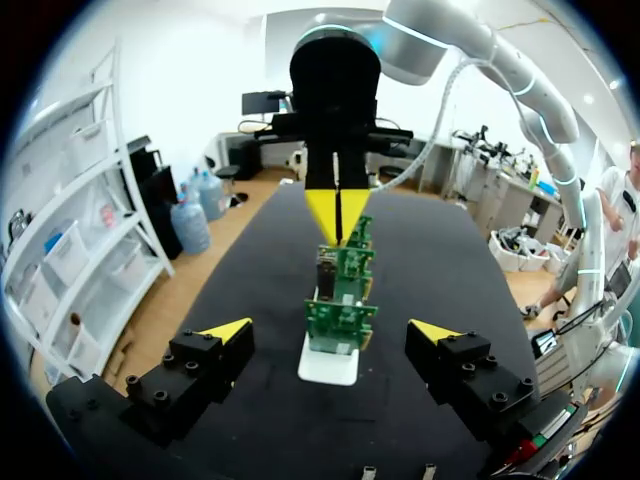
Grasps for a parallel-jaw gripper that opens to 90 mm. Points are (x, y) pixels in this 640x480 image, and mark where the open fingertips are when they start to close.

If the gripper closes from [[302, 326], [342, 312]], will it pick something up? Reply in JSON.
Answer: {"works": false, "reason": "slips"}

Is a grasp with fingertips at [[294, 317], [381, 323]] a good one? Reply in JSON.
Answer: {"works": true}

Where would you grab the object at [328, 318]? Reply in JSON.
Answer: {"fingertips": [[297, 317], [378, 325]]}

